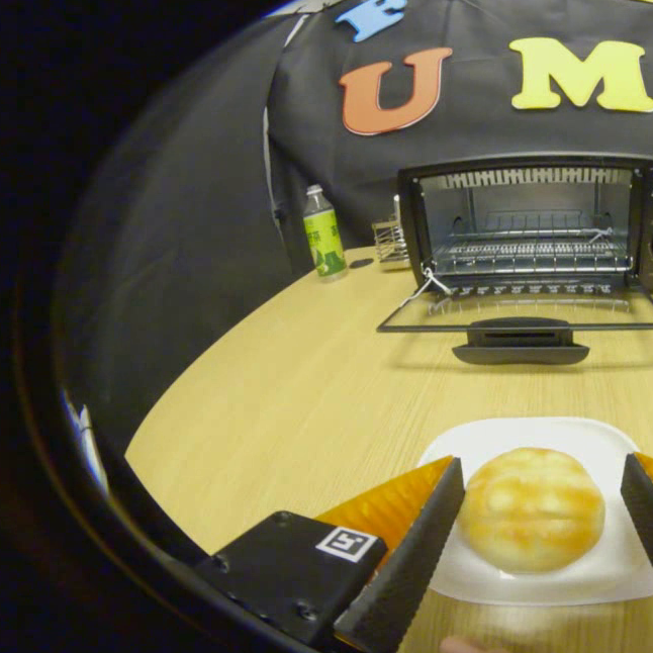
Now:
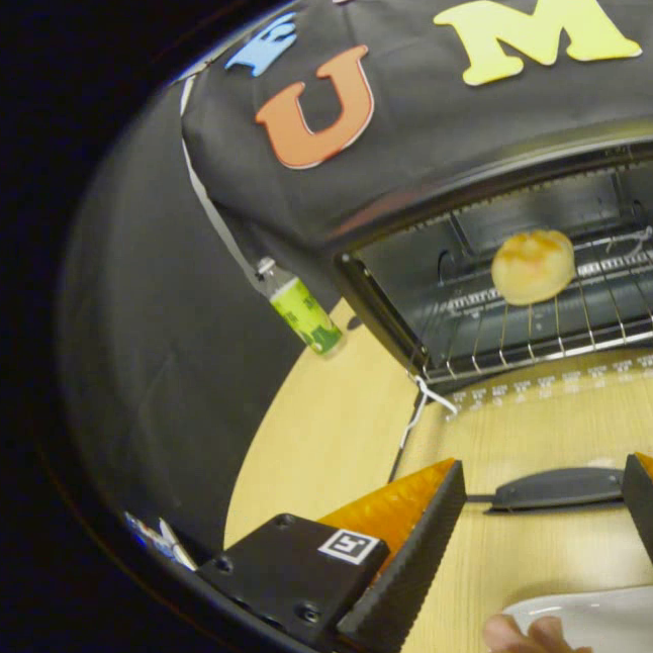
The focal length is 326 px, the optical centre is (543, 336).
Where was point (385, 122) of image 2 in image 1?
[439, 118]
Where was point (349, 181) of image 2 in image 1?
[393, 155]
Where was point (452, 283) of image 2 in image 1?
[459, 236]
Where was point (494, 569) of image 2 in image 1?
[436, 402]
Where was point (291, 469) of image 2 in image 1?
[268, 346]
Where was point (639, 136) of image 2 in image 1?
[610, 155]
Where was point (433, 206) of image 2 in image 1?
[484, 166]
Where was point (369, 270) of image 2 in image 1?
[423, 194]
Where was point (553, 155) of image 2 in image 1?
[560, 155]
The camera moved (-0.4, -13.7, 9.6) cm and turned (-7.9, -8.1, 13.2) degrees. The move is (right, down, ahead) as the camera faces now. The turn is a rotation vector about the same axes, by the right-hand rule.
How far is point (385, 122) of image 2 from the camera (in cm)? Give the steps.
In image 1: (439, 118)
Lens distortion: too large to triangulate
Depth ≈ 42.3 cm
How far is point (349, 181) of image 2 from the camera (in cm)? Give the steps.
In image 1: (393, 155)
Lens distortion: too large to triangulate
Depth ≈ 48.5 cm
